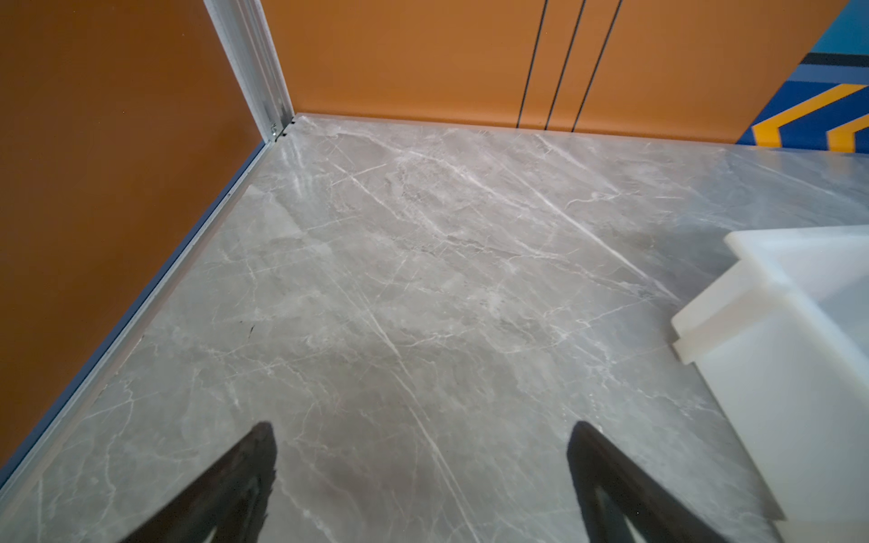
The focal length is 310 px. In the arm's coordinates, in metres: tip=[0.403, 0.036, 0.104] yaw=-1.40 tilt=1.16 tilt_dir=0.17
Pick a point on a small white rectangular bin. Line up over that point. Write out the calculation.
Small white rectangular bin: at (774, 331)
Spot straight below the gripper: (421, 484)
Error right in the image ≈ 0.171 m
Error up in the image ≈ 0.050 m
Image right, in the arm's axes = (cos(yaw), sin(yaw)) = (cos(-1.40), sin(-1.40)) = (0.170, -0.985)
Image up, in the arm's axes = (-sin(yaw), cos(yaw)) = (0.985, 0.170)
Move = error right * image right + error up * image up = 0.171 * (0.170, -0.985) + 0.050 * (0.985, 0.170) = (0.078, -0.160) m
Goal = tip + move = (0.403, 0.036) + (0.078, -0.160) = (0.481, -0.124) m
Length of the move = sqrt(0.078^2 + (-0.160)^2) = 0.178 m
Lined up to begin with (within 0.02 m)? 0.178 >= 0.02, so no
